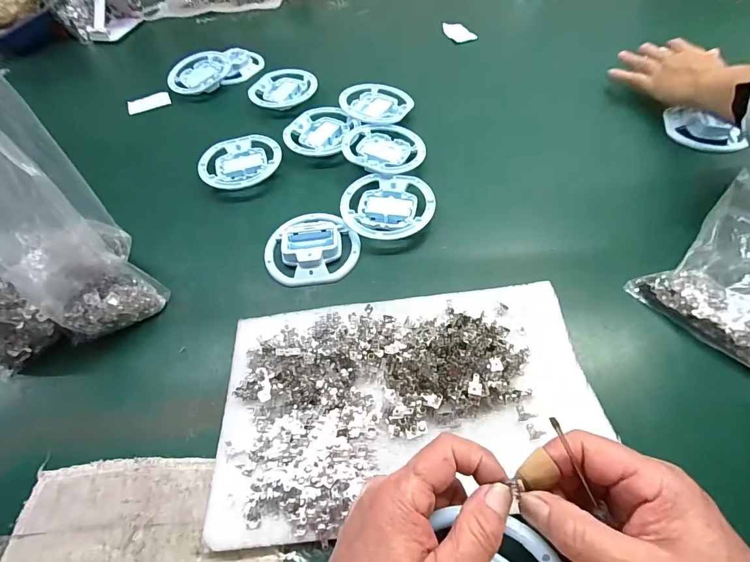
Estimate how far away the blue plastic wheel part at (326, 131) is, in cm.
52.9
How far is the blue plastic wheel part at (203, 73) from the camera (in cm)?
65.4
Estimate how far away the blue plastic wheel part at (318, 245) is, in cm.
42.2
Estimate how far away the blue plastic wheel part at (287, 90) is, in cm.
61.3
